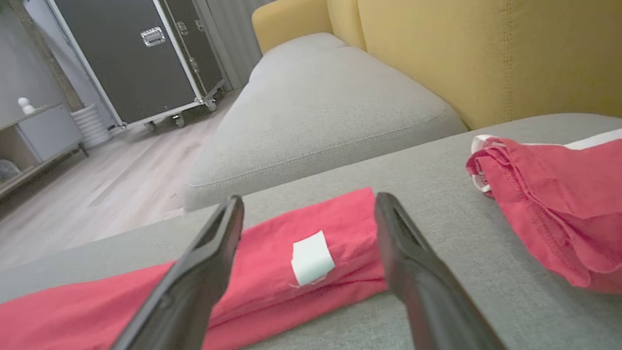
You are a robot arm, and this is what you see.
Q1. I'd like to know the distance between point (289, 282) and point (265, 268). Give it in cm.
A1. 2.9 centimeters.

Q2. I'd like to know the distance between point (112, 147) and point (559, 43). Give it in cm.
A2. 310.2 centimeters.

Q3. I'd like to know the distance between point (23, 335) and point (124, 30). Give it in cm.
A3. 257.6 centimeters.

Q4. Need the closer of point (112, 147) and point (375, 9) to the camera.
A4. Point (375, 9).

